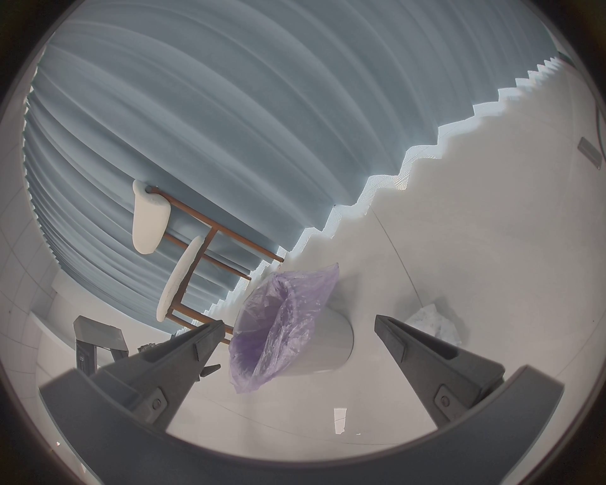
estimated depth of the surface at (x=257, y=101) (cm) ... 36
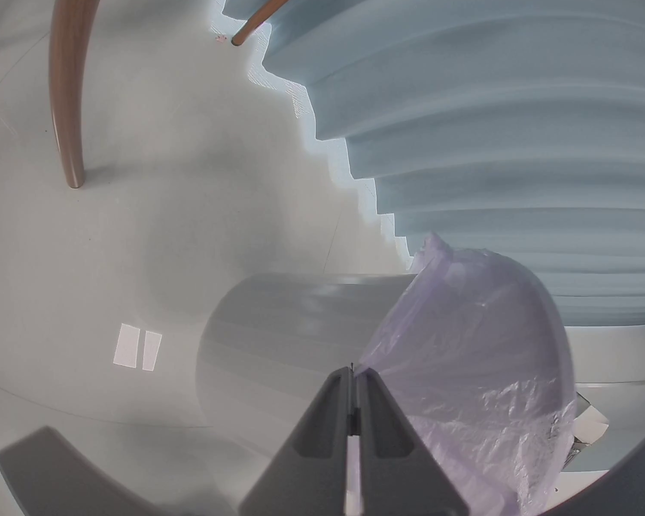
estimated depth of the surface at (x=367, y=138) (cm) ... 59
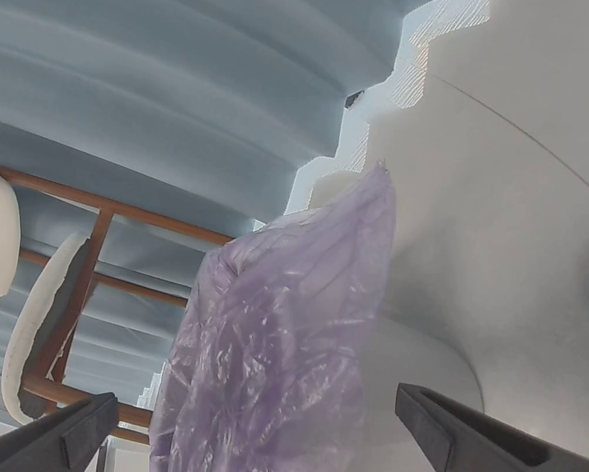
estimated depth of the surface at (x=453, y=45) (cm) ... 41
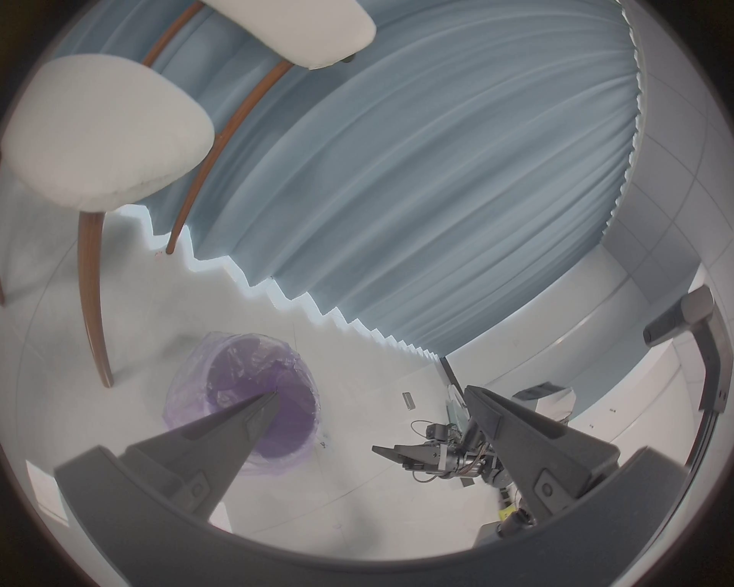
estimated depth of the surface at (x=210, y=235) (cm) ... 47
